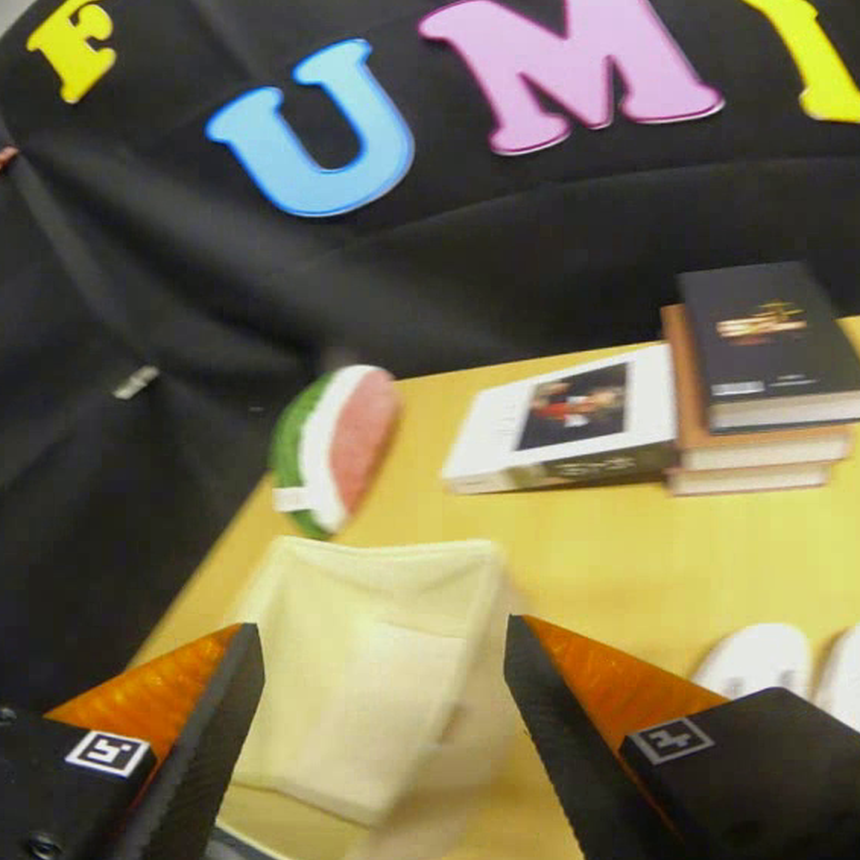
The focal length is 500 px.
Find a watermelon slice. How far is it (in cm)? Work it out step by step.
Pixel: (339, 420)
Endpoints: (280, 420), (378, 469)
Size in pixels = √((378 − 280)² + (469 − 420)²) = 110 px
Physical size ≈ 14.4 cm
Distance from the camera = focal length × physical size / size in pixels = 500 × 14.4 / 110 = 65.5 cm
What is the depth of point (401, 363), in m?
0.87
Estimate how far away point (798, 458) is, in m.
0.32
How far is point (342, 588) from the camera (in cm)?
37.4
